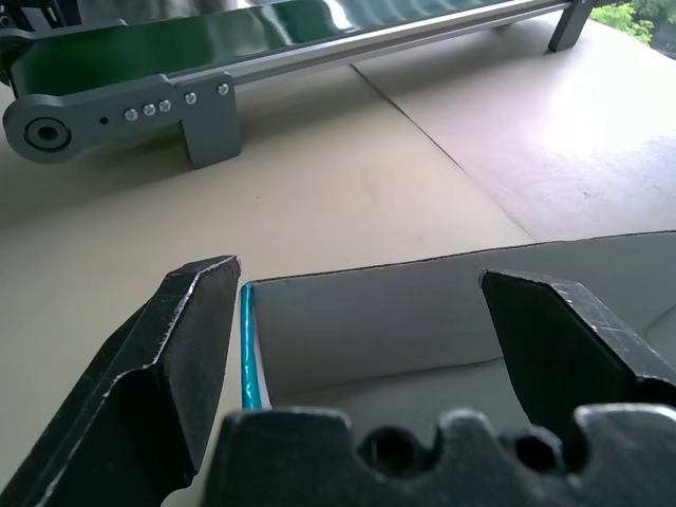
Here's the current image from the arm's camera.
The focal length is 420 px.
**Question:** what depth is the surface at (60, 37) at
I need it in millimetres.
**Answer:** around 246 mm

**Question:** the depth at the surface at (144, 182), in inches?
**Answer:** around 11.3 in

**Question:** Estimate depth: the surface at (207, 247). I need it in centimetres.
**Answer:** around 25.4 cm

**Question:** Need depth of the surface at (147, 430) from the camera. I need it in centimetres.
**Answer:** around 6.1 cm

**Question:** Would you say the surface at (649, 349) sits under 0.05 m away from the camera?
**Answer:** no

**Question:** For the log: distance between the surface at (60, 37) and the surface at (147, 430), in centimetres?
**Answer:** around 27.6 cm

